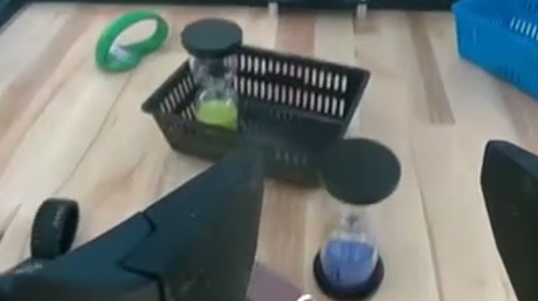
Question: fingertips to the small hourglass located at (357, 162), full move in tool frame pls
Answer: 0.004m to the right, then 0.093m down, then 0.165m forward

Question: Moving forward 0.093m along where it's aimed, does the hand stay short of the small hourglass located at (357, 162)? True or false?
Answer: true

